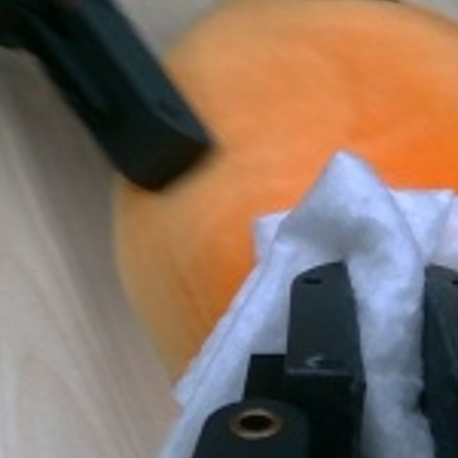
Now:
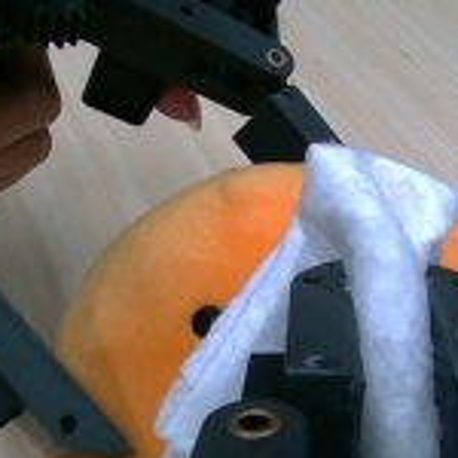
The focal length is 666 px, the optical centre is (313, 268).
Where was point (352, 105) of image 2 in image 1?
hidden
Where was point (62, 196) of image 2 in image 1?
hidden
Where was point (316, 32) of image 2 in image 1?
out of view
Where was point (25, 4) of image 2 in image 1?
out of view
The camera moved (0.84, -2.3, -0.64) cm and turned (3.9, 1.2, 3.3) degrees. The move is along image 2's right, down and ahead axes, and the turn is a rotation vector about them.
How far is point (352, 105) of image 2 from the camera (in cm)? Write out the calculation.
Same point in image 1: hidden, so can't triangulate
Depth ≈ 35.8 cm
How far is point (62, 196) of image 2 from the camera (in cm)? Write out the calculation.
Same point in image 1: hidden, so can't triangulate
Depth ≈ 27.5 cm
